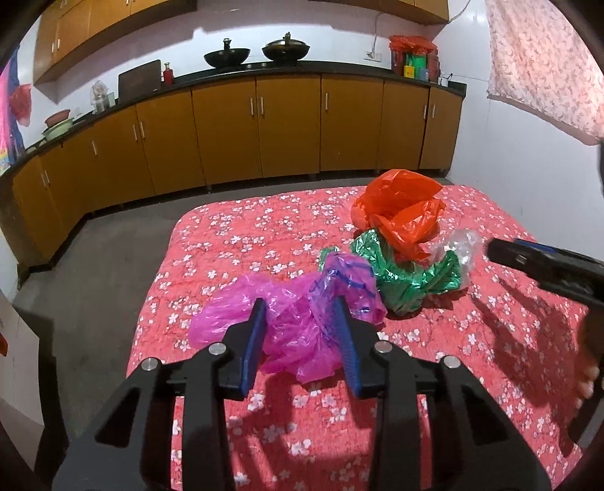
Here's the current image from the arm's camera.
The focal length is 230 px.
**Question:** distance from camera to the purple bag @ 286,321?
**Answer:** 4.7 in, roughly.

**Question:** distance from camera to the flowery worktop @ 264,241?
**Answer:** 9.8 in, roughly.

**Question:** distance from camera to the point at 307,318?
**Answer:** 4.7 in, roughly.

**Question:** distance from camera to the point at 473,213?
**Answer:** 11.5 in, roughly.

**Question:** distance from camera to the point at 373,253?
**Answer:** 6.4 in, roughly.

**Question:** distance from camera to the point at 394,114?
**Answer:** 50.8 in, roughly.

